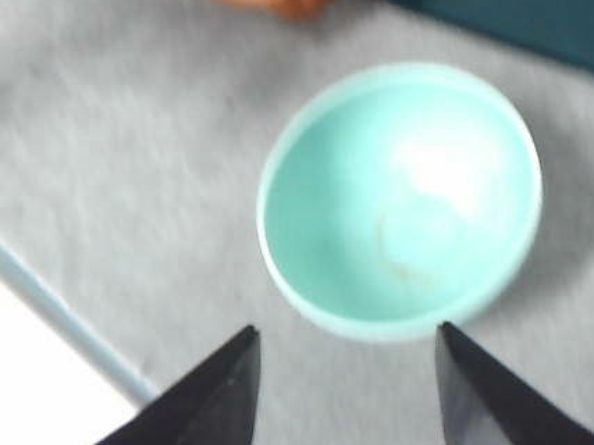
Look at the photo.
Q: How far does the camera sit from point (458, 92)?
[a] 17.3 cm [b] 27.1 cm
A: b
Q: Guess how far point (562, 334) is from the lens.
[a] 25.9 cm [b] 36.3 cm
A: a
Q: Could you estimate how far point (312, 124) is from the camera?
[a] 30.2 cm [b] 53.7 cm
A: a
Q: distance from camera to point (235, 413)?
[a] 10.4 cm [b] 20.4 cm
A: a
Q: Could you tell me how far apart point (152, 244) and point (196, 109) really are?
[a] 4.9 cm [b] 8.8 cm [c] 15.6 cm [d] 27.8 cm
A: b
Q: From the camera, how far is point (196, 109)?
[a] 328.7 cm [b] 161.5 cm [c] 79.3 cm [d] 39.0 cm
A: d
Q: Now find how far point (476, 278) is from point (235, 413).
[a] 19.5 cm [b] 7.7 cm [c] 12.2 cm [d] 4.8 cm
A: a
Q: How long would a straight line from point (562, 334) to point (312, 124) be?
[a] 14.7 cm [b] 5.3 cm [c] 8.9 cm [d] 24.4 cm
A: a
